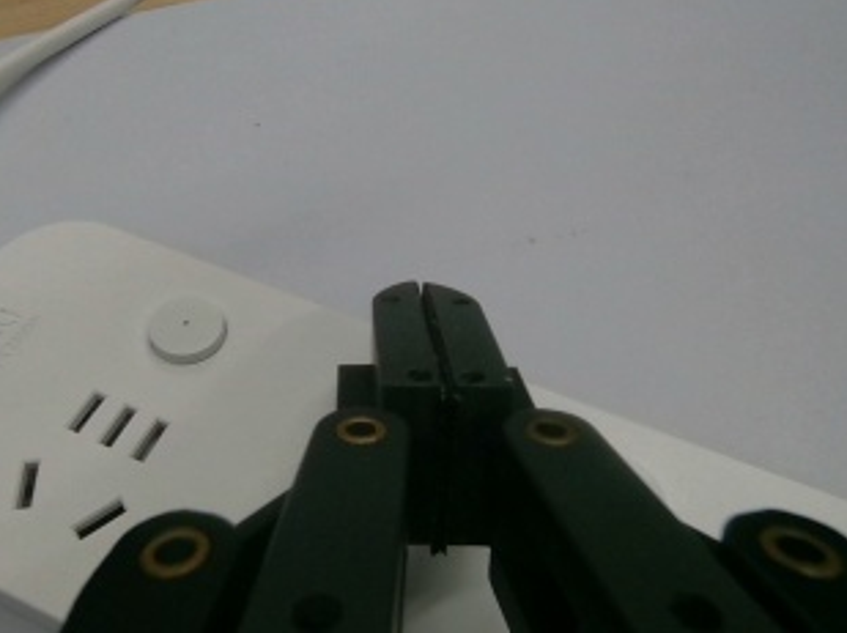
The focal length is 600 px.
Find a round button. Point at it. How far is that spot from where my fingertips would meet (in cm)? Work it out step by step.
Where the fingertips would meet: pixel (410, 344), depth ≈ 11.4 cm
Round button: pixel (187, 335), depth ≈ 11.1 cm
Ahead = object depth - fingertip depth = 11.1 - 11.4 = -0.3 cm
Right of the fingertips ≈ -4.2 cm
Down from the fingertips ≈ -0.2 cm
Total distance = √(ahead² + right² + down²) = √((-0.3)² + (-4.2)² + (-0.2)²) = 4.2 cm
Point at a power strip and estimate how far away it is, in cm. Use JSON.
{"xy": [56, 398], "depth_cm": 10.3}
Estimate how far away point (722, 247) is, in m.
0.185
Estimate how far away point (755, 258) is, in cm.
18.3
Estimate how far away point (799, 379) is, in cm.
15.7
